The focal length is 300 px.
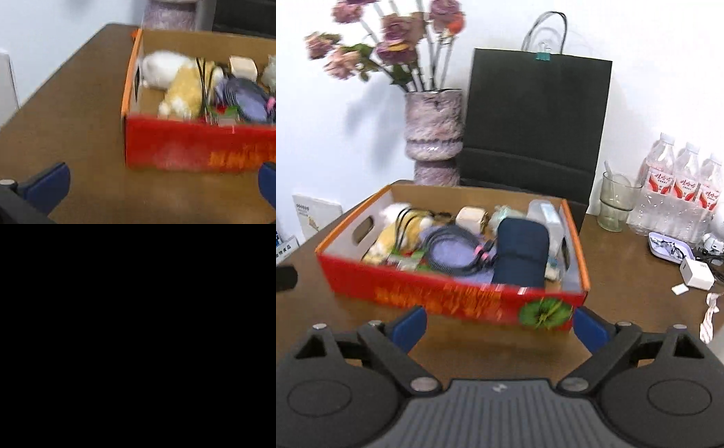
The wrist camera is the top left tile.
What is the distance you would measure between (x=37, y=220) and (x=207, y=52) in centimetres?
43.0

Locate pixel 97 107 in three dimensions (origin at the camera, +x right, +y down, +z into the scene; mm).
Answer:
(-55, -5, 399)

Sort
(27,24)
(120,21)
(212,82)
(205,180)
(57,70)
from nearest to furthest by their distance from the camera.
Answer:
1. (205,180)
2. (212,82)
3. (57,70)
4. (120,21)
5. (27,24)

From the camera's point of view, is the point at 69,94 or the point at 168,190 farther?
the point at 69,94

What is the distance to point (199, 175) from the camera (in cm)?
30.9

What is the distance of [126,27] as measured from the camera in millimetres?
638

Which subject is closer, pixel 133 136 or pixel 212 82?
pixel 133 136

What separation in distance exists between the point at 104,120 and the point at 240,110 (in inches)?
6.76

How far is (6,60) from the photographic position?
0.855m

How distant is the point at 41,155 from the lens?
325 millimetres

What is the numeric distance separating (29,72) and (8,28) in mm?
146

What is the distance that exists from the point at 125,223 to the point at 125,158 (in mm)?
73

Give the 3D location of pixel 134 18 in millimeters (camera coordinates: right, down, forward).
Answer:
(-11, -217, 665)

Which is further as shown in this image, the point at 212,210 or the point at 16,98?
the point at 16,98

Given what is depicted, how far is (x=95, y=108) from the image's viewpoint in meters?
0.399

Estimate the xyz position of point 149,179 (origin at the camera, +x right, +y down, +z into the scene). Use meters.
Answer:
(0.011, 0.071, 0.305)

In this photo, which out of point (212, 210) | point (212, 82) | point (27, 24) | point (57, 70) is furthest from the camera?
point (27, 24)

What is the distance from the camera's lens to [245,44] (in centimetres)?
44.9

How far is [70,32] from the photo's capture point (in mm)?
737

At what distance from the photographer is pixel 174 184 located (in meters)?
0.300

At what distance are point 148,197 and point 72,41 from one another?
56.9 centimetres

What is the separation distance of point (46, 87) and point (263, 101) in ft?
1.051

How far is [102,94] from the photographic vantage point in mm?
425
